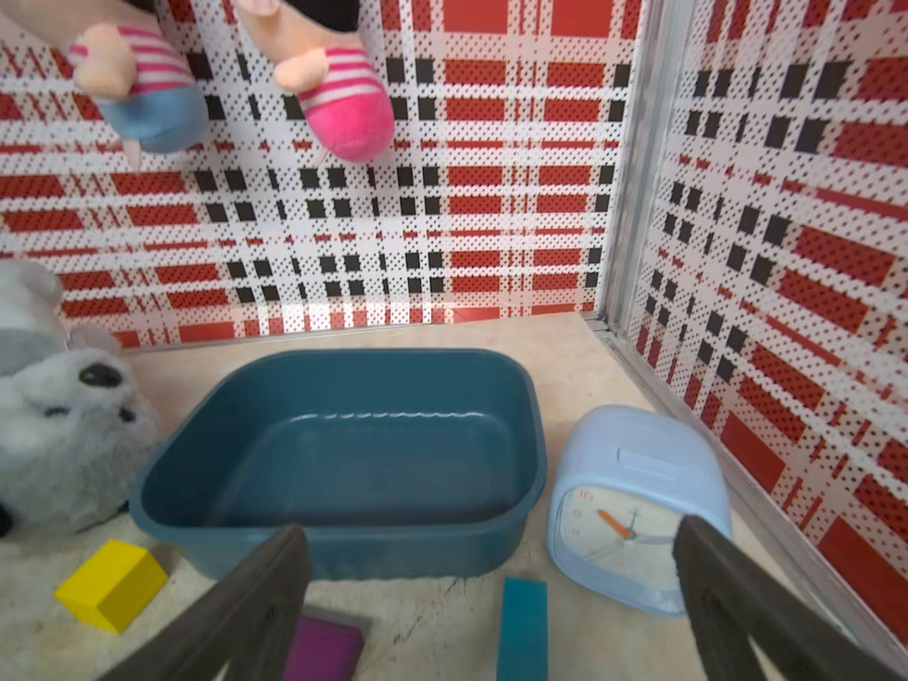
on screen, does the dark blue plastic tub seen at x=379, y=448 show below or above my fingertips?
Above.
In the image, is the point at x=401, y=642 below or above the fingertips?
Below.
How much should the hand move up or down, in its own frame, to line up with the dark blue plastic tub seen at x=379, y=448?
0.135 metres down.
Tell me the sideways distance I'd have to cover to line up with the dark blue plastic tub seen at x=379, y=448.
0.093 metres left.
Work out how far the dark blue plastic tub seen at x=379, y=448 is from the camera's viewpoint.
0.322 metres.
